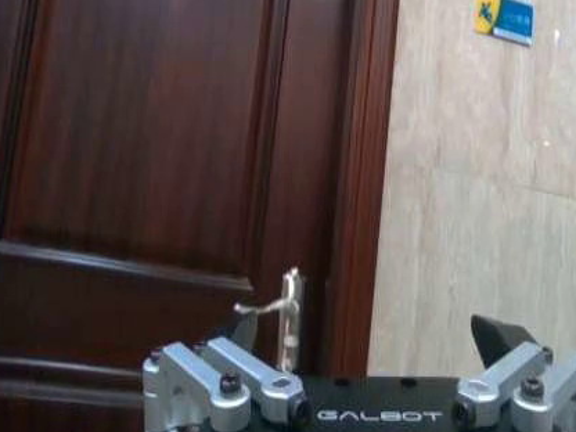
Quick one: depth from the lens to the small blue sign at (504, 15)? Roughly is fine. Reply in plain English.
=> The distance between the lens and the small blue sign at (504, 15) is 0.77 m.
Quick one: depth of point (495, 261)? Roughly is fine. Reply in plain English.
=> The distance between the lens and point (495, 261) is 0.75 m.
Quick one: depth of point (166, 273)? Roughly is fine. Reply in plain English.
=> The distance between the lens and point (166, 273) is 0.80 m.
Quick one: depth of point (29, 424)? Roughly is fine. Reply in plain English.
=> The distance between the lens and point (29, 424) is 0.77 m.
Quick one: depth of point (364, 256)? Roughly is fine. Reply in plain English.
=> The distance between the lens and point (364, 256) is 0.71 m.
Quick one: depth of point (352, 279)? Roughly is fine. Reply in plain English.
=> The distance between the lens and point (352, 279) is 0.71 m.
